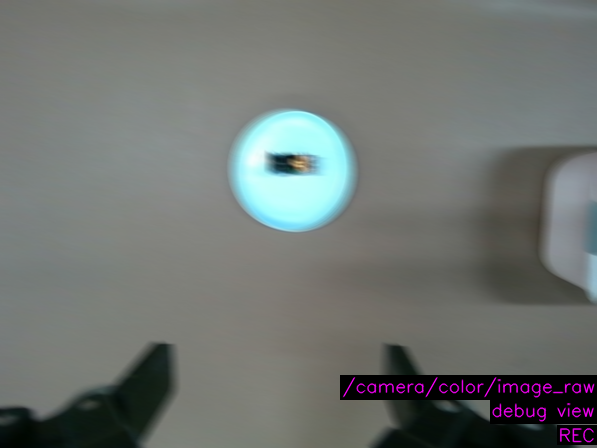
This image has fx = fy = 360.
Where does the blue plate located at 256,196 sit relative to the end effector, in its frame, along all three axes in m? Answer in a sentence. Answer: Seen from the gripper's frame, the fingertips reach the blue plate located at 256,196 by moving 0.062 meters to the left, 0.076 meters up and 0.423 meters forward.
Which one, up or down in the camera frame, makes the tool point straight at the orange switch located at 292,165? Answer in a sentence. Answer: In the wrist camera frame, the gripper points at the orange switch located at 292,165 by going up.
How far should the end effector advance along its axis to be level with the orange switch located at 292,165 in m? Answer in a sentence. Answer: The forward distance from the fingertips along the tool axis to the orange switch located at 292,165 is 0.393 meters.
